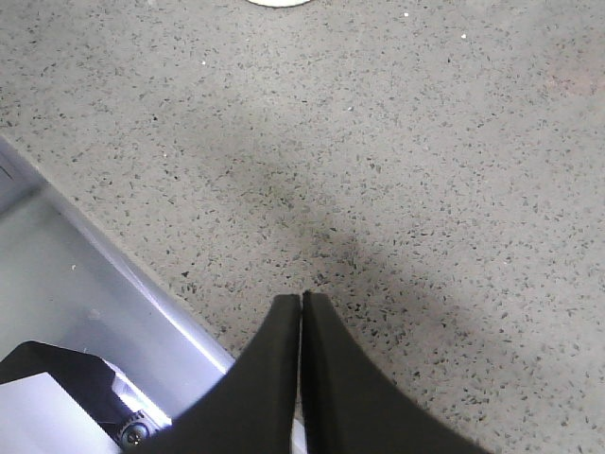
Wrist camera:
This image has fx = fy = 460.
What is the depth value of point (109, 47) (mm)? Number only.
276
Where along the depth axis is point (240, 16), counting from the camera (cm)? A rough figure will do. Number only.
29
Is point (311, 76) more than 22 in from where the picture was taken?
no
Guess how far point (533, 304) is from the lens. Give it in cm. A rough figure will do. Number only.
22
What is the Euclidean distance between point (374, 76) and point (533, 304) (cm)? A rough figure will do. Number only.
15
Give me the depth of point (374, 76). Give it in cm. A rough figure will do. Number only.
28
